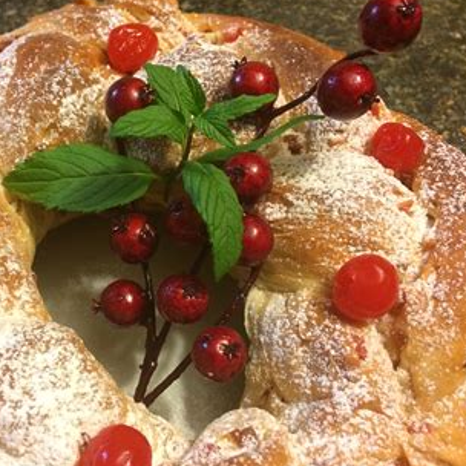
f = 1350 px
Estimate the physical length of the mint sprig at [134, 177] from the picture. Answer in cm. Reply in plain English.
I'd say 9.4 centimetres.
Roughly how long would you say the green mint leaf at [80, 178] is in cm? Reply in plain English.
Around 4.4 centimetres, longest side.
How broad is the green mint leaf at [80, 178] in cm? Reply in plain English.
Around 2.0 centimetres, I'd say.
